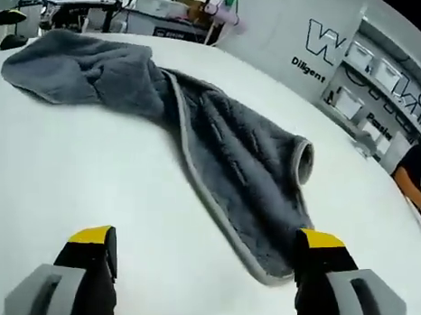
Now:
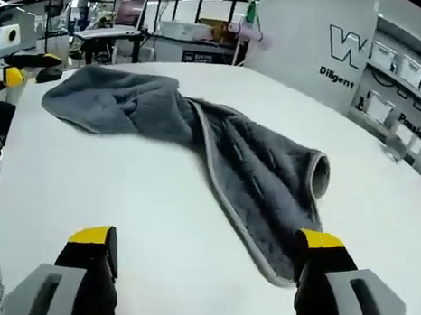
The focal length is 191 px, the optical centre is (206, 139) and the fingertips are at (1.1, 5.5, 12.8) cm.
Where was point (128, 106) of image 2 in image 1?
[93, 73]
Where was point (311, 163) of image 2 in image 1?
[296, 150]
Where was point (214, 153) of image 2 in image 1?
[189, 132]
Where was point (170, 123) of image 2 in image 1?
[139, 94]
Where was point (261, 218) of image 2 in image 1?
[244, 208]
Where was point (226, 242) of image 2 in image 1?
[205, 233]
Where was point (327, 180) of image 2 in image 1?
[309, 169]
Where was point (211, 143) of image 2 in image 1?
[187, 121]
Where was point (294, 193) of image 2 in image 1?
[278, 181]
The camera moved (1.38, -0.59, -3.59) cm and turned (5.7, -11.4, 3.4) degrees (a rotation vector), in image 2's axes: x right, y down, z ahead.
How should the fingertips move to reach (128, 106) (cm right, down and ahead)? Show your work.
Same point in image 1: (93, 73)
Lens distortion: too large to triangulate
Depth by eye ~ 28.2 cm
Right of the camera ~ -12.3 cm
Down from the camera ~ -5.2 cm
Offset = (right, down, depth) - fingertips = (-12.3, -5.2, 28.2) - (1.1, 5.5, 12.8) = (-13.4, -10.7, 15.4) cm
Would closing now pinch that exact spot? no
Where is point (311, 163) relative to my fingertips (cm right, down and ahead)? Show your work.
Same point in image 1: (296, 150)
Lens distortion: too large to triangulate
Depth by eye ~ 22.8 cm
Right of the camera ~ 14.2 cm
Down from the camera ~ 3.3 cm
Offset = (right, down, depth) - fingertips = (14.2, 3.3, 22.8) - (1.1, 5.5, 12.8) = (13.1, -2.2, 10.0) cm
Would closing now pinch that exact spot? no
